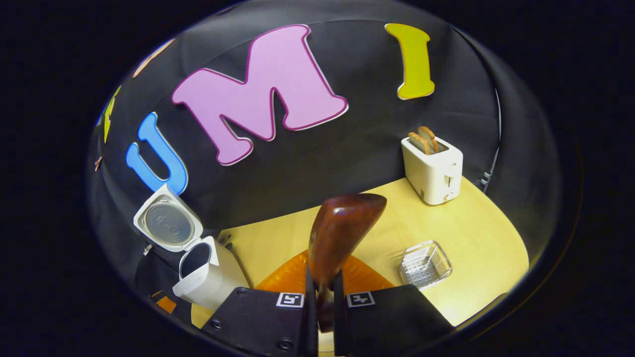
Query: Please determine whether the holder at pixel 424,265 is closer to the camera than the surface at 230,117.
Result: Yes
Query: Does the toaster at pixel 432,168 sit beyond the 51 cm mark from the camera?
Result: No
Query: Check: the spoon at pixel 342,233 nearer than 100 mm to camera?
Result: Yes
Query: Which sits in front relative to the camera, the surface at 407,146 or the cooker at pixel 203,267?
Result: The cooker at pixel 203,267 is closer to the camera.
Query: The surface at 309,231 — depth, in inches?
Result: Close to 20.3 in.
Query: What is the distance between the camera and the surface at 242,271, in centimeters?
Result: 44.1 cm, roughly.
